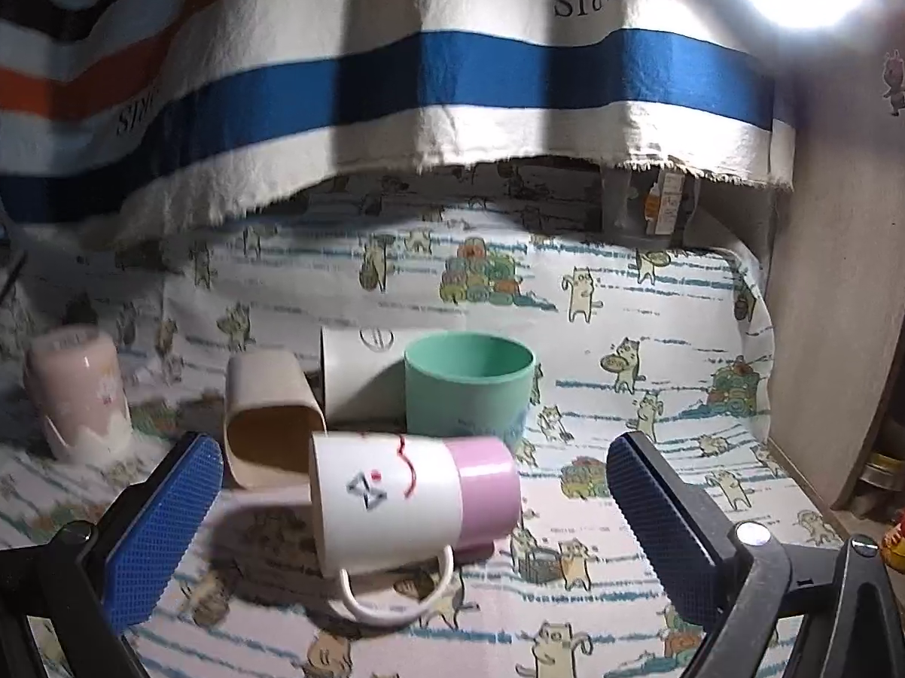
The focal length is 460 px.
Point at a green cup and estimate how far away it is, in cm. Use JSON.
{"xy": [468, 384], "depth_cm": 28.1}
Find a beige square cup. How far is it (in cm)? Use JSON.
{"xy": [275, 439], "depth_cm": 33.9}
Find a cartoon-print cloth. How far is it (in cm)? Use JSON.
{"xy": [548, 653], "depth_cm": 17.3}
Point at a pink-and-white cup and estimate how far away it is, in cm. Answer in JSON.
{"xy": [393, 500], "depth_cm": 20.4}
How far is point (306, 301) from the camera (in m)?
0.456
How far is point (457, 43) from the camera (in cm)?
32.4
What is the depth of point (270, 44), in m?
0.318
